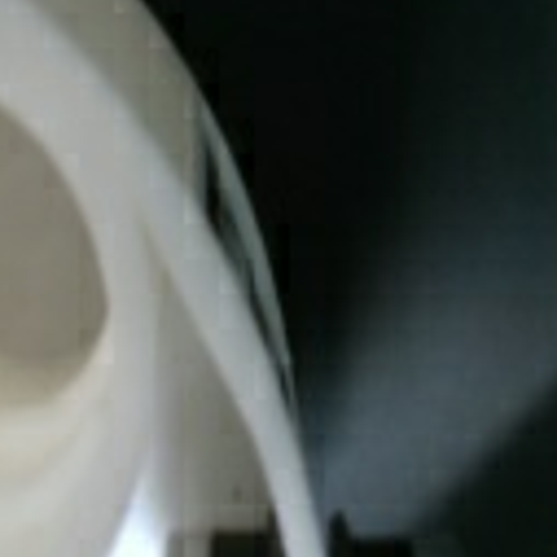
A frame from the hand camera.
Range to the point at column 396, row 445?
[1] 20 centimeters
[2] 10 centimeters
[3] 42 centimeters
[4] 5 centimeters
Answer: 2
If you measured straight from the point at column 24, row 335 to the point at column 510, row 436 with a ruler, what would you get?
[1] 7 centimeters
[2] 10 centimeters
Answer: 1
the camera and the point at column 24, row 335 less than 4 centimeters apart?
[1] Yes
[2] No
Answer: 2
What's the distance from my viewpoint to the point at column 510, row 436?
[1] 10 centimeters
[2] 5 centimeters
Answer: 1
